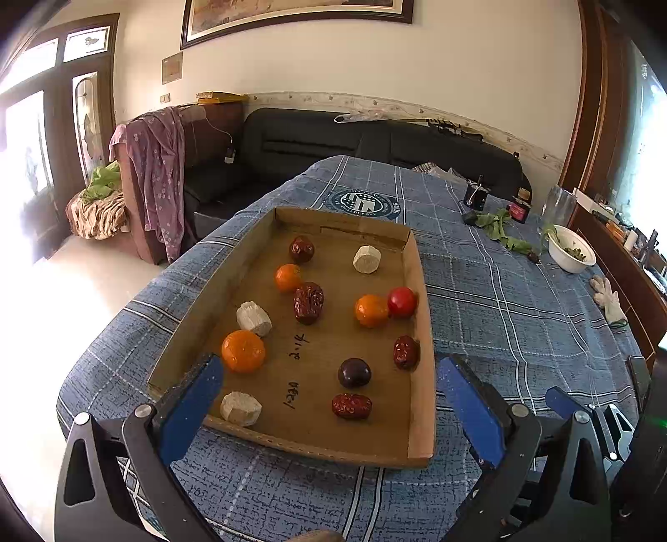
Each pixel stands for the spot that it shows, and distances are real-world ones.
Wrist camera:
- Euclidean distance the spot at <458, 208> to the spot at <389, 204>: 18.5 cm
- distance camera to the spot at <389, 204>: 49.7 cm
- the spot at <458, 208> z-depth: 53.3 cm
